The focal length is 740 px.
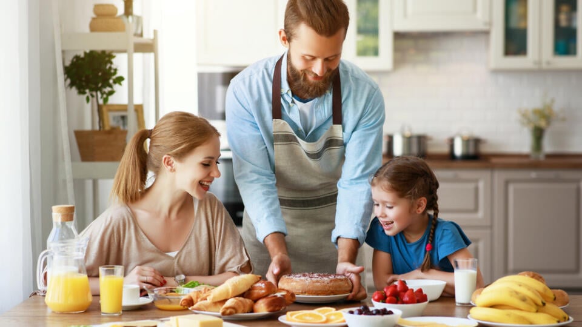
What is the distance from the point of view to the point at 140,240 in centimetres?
211

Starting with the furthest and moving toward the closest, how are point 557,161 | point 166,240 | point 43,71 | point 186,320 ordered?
point 557,161 → point 43,71 → point 166,240 → point 186,320

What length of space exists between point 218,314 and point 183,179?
24.2 inches

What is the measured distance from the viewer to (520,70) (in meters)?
5.34

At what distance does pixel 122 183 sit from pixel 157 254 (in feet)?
0.79

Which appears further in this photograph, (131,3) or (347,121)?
(131,3)

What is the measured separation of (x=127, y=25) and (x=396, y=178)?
52.2 inches

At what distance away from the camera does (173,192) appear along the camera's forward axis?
2201 mm

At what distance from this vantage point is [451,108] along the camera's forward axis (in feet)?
18.1

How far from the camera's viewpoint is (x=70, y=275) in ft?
5.70

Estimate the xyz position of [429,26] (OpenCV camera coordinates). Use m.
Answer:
(0.96, -0.95, 5.12)

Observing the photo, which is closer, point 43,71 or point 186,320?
point 186,320

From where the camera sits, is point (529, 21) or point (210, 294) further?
point (529, 21)

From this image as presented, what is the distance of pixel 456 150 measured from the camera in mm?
5223

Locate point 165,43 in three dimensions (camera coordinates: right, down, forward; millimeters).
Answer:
(-621, -596, 3652)

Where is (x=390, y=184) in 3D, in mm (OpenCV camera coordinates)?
(307, 64, 2271)

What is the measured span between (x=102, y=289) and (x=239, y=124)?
2.69ft

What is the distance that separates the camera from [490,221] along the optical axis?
16.2 ft

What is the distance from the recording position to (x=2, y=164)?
235cm

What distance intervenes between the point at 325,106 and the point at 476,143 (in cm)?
315

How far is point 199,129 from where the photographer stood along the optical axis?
2.19 m

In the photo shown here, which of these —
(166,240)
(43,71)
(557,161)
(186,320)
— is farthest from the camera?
(557,161)

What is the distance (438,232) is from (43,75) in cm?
149
